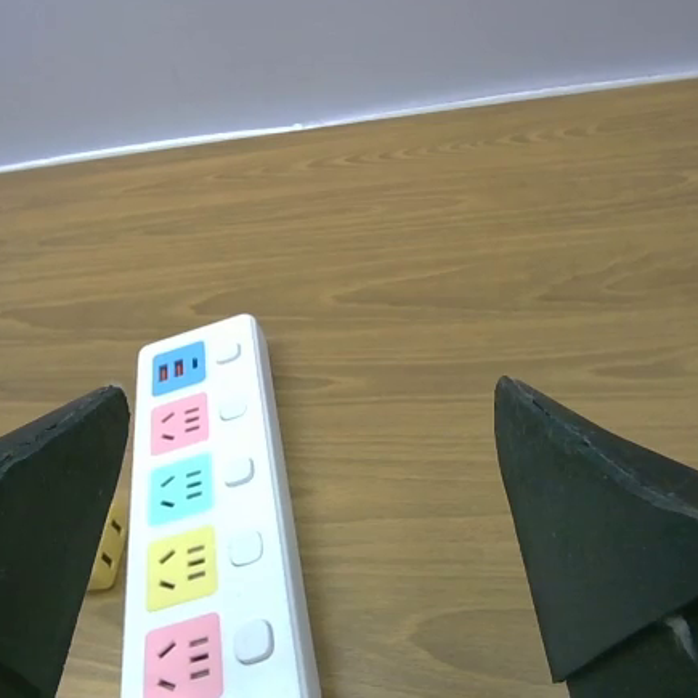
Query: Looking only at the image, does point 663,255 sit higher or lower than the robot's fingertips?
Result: Higher
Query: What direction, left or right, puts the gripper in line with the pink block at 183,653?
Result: Left
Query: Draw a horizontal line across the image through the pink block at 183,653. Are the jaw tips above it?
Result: Yes
